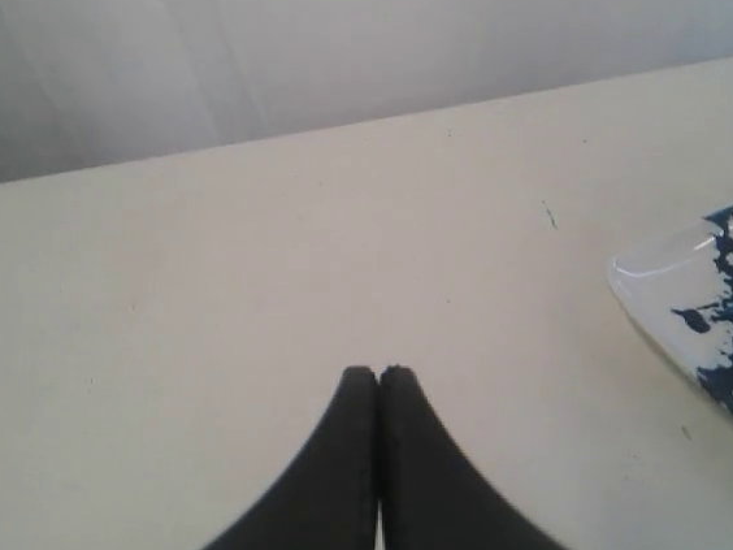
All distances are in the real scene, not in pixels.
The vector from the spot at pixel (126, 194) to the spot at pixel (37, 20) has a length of 245 mm.
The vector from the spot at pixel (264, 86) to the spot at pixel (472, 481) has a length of 719 mm.
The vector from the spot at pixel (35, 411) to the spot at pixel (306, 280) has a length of 185 mm.
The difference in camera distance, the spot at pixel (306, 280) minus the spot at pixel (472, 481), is 376 mm.
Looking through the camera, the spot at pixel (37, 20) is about 702 mm away.
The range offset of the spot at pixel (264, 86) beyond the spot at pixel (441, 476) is 662 mm.
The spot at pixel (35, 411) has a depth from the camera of 393 mm.
